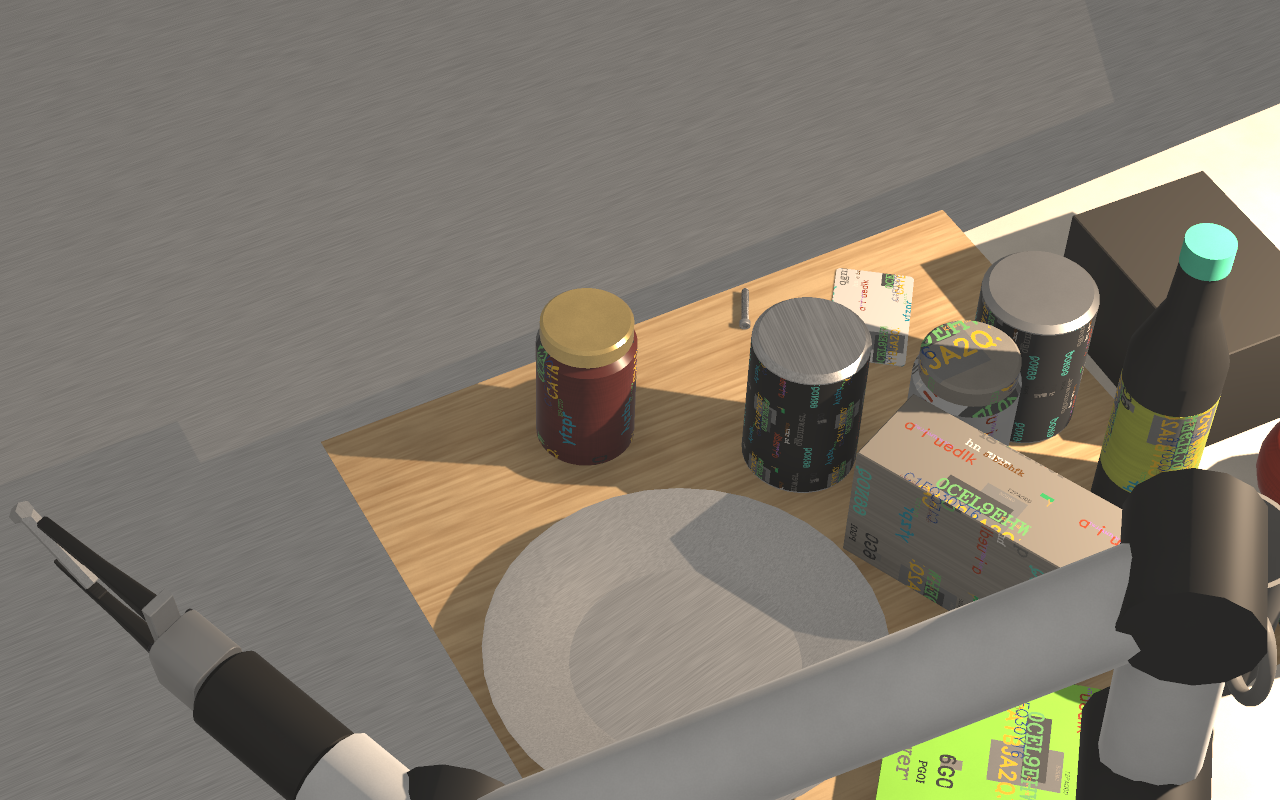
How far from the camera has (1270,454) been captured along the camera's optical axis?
147.4 cm

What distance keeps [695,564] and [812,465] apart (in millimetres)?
98

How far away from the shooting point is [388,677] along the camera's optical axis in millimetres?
2312

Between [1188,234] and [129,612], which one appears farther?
[1188,234]

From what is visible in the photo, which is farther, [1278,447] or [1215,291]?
[1278,447]

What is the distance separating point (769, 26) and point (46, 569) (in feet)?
3.841

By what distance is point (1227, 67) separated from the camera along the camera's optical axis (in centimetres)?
297.4

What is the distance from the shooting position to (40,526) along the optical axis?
3.753 ft

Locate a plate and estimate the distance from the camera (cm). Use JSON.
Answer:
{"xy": [662, 616], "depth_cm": 143.8}

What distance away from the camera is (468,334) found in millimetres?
2626

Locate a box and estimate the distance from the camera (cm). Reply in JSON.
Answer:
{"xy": [965, 510], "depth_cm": 138.7}

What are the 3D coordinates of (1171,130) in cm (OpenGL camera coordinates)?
(64.8, 32.8, -289.0)

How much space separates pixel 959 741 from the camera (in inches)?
53.52

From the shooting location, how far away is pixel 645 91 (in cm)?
291.2

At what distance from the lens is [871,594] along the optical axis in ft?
4.697

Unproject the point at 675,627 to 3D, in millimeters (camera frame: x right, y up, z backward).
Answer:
(21, -137, -1433)

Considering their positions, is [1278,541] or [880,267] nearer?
[1278,541]

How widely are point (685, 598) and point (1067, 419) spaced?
0.952 ft

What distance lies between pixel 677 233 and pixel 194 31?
69.4 centimetres
